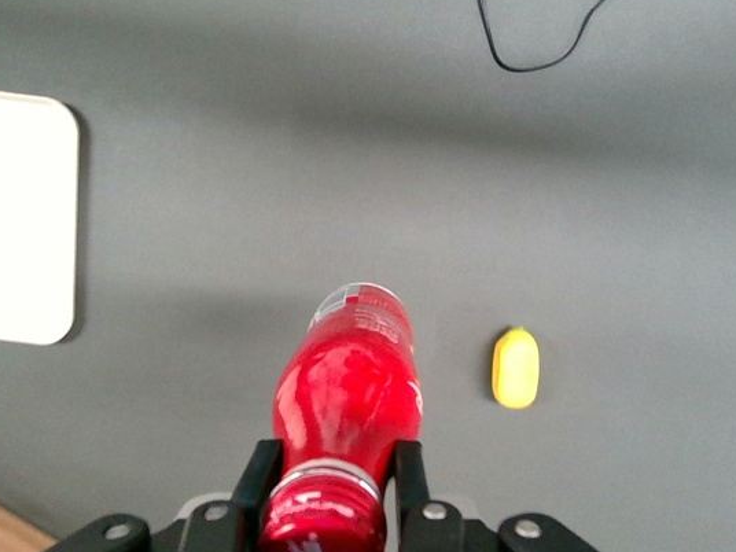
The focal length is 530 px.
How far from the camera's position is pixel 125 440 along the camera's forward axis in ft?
2.00

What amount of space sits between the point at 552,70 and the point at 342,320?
468 mm

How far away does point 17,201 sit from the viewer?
569 millimetres

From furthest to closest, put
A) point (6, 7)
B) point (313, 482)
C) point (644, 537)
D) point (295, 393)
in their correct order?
point (644, 537), point (6, 7), point (295, 393), point (313, 482)

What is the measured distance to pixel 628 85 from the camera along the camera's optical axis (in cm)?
55.3

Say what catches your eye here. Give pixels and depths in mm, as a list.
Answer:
- bottle [348,392]: 151 mm

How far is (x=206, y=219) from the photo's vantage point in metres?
0.57

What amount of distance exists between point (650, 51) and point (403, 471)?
1.898 ft

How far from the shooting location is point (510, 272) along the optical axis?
0.58 meters

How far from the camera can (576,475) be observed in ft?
2.02

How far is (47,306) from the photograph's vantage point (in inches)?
23.08

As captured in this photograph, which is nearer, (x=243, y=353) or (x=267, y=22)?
(x=267, y=22)

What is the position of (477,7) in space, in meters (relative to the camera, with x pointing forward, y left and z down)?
(0.542, -0.111, -0.273)

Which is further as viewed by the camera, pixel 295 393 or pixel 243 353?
pixel 243 353

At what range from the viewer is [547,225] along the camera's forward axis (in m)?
0.57

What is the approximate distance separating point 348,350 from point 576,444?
0.54 metres

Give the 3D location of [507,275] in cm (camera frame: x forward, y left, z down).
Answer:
(58.1, -15.3, -0.1)

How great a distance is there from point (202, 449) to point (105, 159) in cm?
34.2
